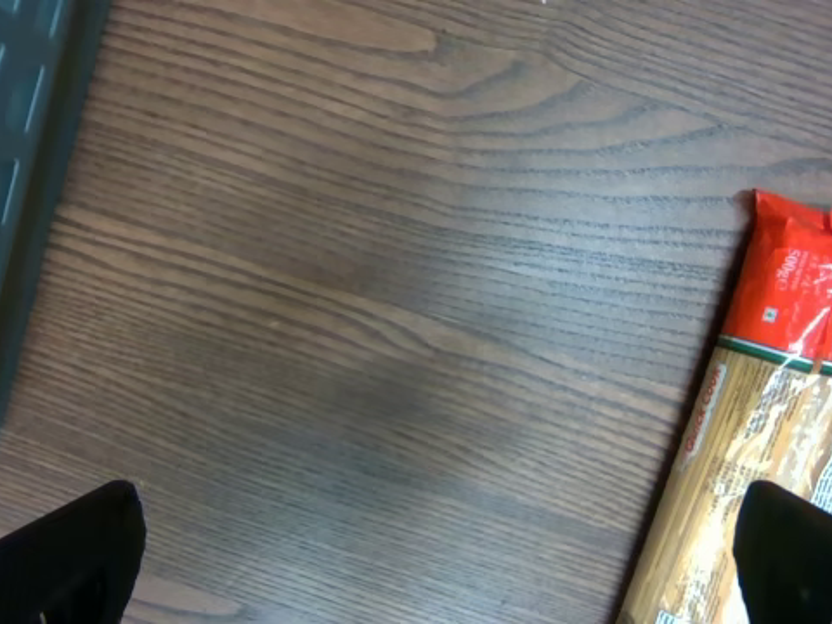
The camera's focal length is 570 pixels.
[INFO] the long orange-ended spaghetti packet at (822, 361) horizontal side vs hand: right
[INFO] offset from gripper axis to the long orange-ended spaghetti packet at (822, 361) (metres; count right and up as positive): 0.16, -0.04
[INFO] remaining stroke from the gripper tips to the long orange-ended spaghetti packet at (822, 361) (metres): 0.12
